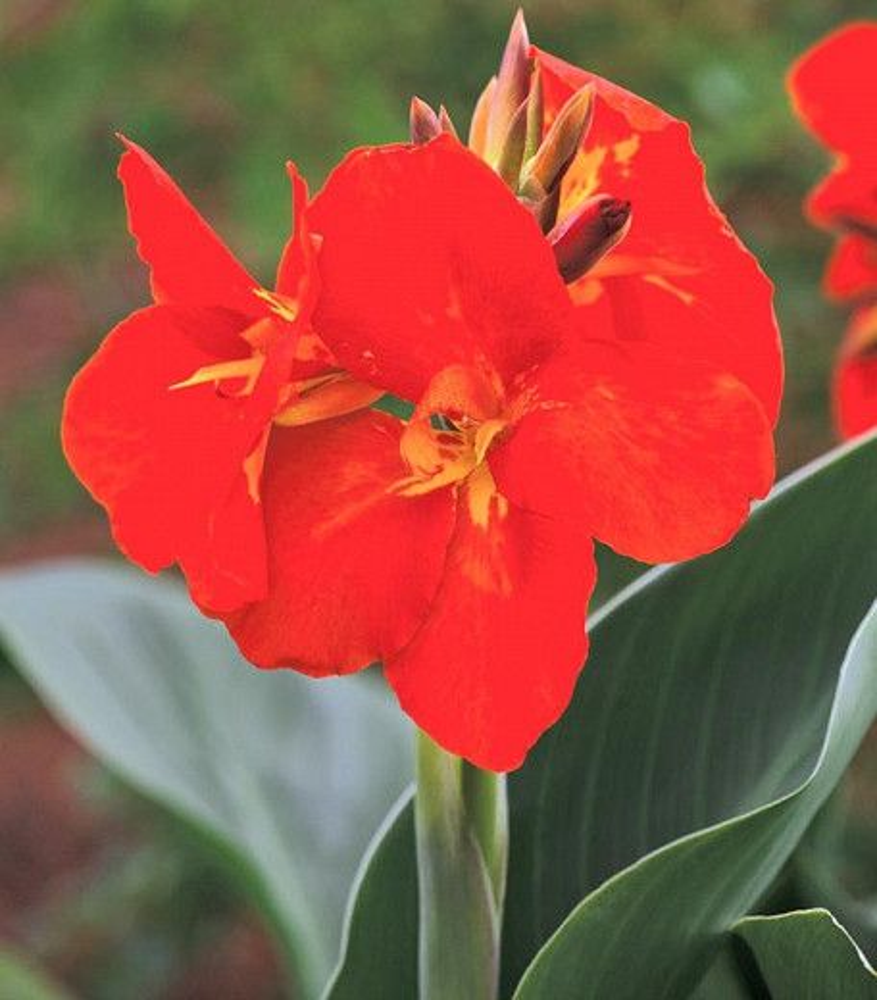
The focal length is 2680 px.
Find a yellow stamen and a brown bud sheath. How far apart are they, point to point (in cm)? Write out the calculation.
Yellow stamen: at (227, 374), depth ≈ 52.5 cm
Brown bud sheath: at (508, 89), depth ≈ 54.0 cm
Difference across the image ≈ 8.0 cm
Depth difference = 54.0 - 52.5 = 1.5 cm
Distance = √(difference across the image² + depth difference²) = √(8.0² + 1.5²) = 8.1 cm
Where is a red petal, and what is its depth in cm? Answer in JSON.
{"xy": [666, 241], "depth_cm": 53.9}
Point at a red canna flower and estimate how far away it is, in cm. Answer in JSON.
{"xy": [493, 381], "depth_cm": 51.8}
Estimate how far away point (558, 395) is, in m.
0.510
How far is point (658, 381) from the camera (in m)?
0.503
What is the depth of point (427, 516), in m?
0.524
